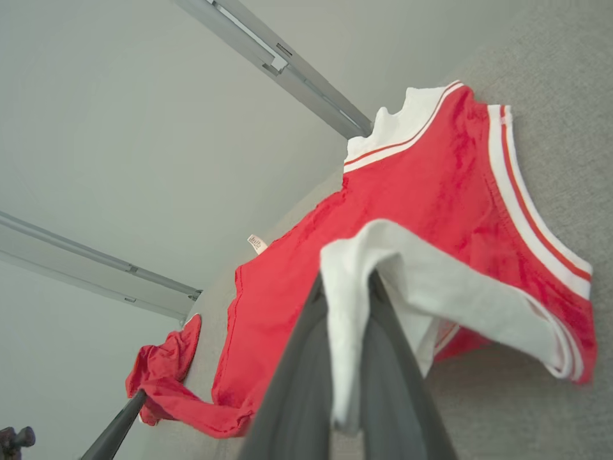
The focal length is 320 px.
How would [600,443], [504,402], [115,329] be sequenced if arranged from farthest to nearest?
[115,329]
[504,402]
[600,443]

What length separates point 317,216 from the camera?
40.5cm

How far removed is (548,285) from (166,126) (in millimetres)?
842

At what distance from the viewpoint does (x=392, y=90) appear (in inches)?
26.53

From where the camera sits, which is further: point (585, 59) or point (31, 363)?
point (31, 363)

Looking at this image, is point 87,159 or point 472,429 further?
point 87,159

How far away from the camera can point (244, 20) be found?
0.612 meters

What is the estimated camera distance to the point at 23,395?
0.933 metres

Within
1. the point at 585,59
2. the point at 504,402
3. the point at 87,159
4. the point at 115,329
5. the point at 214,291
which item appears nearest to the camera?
the point at 504,402

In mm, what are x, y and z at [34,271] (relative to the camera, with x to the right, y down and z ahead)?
(-883, 134, 1079)

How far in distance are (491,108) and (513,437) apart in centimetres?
23.3

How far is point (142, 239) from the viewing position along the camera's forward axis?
1148mm

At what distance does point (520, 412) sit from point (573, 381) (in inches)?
1.25

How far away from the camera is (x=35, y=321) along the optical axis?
1028mm

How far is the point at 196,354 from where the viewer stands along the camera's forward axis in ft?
1.831

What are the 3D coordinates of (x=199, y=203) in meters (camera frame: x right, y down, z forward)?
(-0.322, -0.080, 0.990)

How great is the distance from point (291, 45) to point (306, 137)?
0.670 feet

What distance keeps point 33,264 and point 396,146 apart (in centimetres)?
125.9

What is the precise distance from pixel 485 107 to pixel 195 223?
0.960m

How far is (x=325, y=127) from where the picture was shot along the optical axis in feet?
2.466

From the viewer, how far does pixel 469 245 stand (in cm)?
20.7

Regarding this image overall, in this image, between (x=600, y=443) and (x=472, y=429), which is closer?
(x=600, y=443)

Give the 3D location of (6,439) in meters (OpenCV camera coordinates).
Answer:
(-0.268, 0.187, 0.287)
